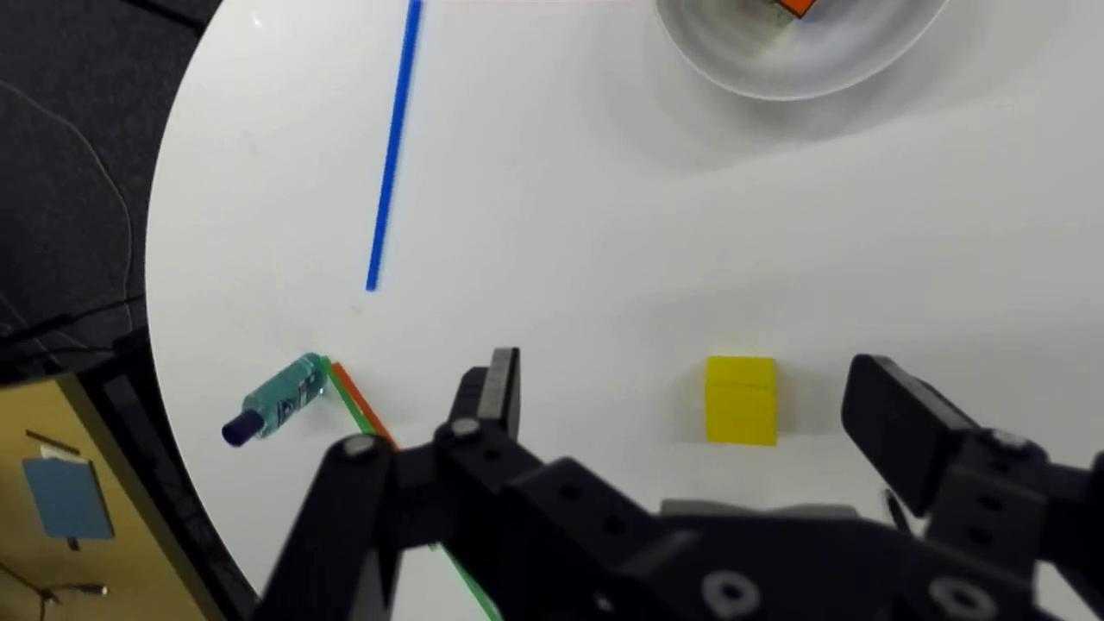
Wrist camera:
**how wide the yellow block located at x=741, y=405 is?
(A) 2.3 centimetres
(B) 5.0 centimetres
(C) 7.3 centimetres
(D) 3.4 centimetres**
B

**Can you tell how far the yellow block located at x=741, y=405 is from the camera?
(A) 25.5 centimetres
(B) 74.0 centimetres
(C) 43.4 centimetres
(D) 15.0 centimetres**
C

